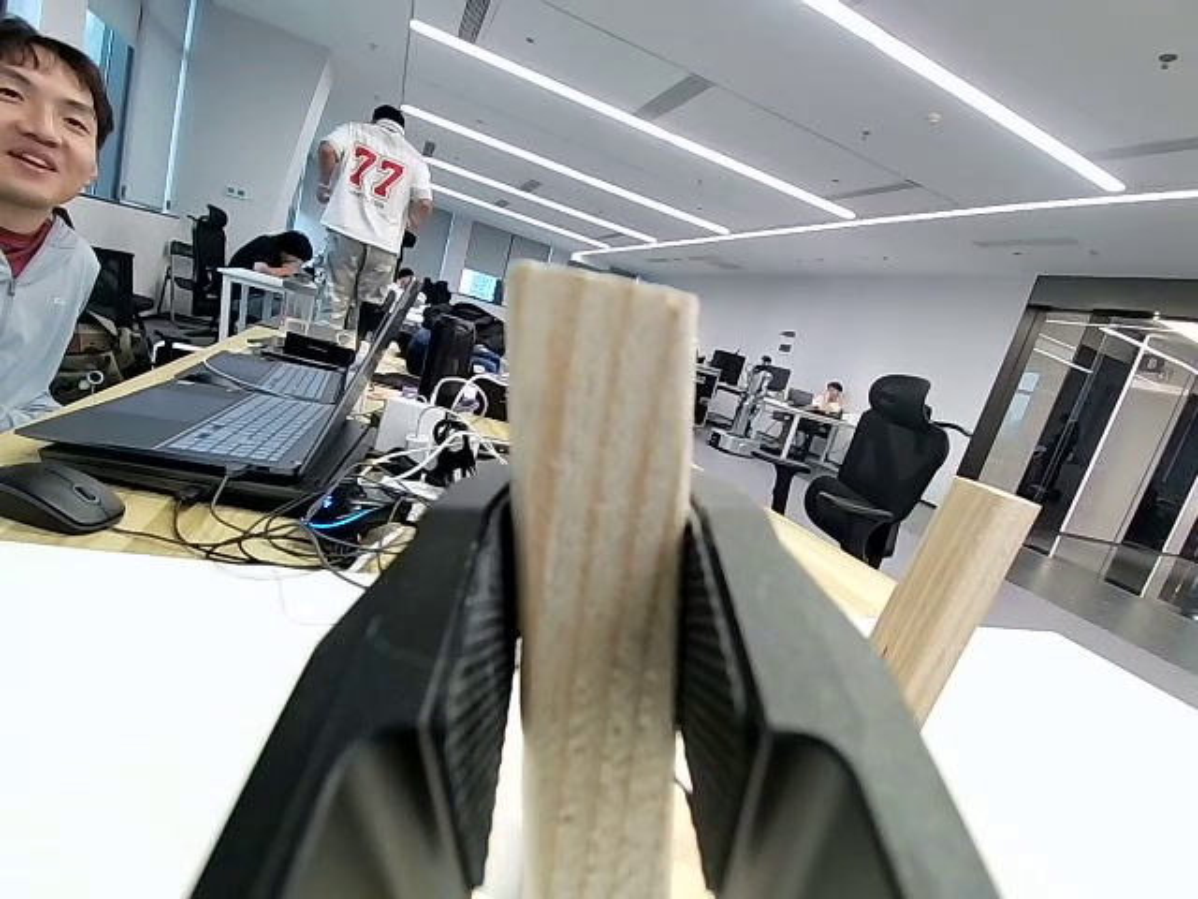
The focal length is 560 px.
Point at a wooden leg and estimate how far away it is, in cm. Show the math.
Pixel: (603, 431)
Endpoints: (519, 579), (676, 579)
Size in the image = 676 − 519 = 157 px
Physical size ≈ 2.1 cm
Distance = focal length × physical size / size in the image = 560 × 2.1 / 157 = 7.5 cm
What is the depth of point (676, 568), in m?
0.07
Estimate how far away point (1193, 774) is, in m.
0.55
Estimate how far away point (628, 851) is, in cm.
8.6
